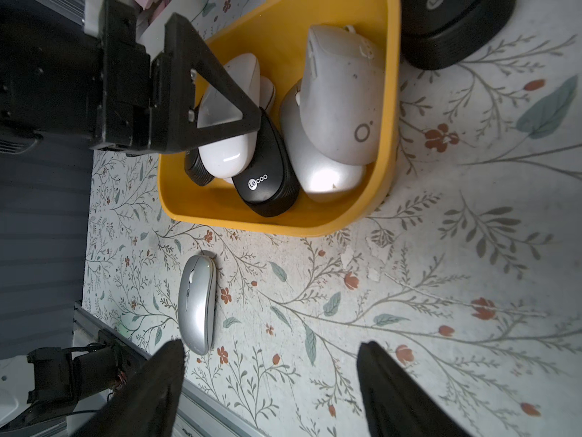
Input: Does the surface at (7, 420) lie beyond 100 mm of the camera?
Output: Yes
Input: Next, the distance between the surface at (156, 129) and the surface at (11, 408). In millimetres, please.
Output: ~416 mm
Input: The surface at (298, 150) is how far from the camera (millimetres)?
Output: ~210 mm
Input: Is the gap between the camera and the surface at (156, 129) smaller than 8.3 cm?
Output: No
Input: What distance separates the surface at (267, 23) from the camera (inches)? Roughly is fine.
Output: ~7 in
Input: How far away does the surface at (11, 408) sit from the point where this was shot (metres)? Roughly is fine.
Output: ~0.29 m
